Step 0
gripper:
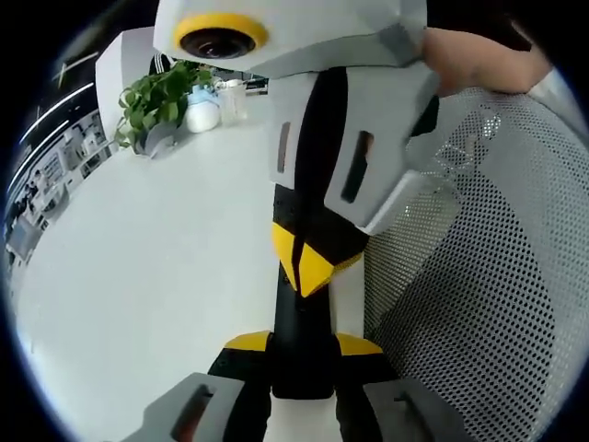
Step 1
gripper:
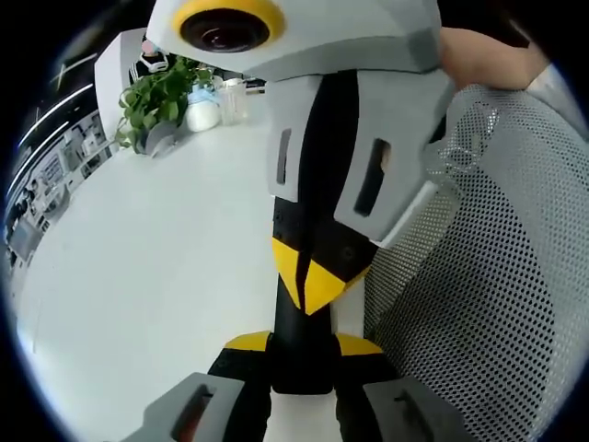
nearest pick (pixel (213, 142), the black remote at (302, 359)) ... black remote at (302, 359)
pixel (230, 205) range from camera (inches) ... 9
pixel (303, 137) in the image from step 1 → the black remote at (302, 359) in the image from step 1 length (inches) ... 4
